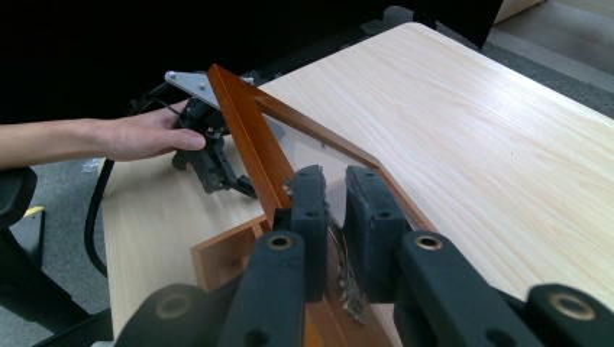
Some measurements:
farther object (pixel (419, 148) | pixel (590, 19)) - pixel (590, 19)
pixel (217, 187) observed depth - 34 cm
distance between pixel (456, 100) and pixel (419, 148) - 11 cm
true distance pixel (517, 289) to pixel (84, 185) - 167 cm
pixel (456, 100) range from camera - 44 cm
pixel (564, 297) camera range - 5 cm
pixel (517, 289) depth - 28 cm
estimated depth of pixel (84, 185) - 143 cm
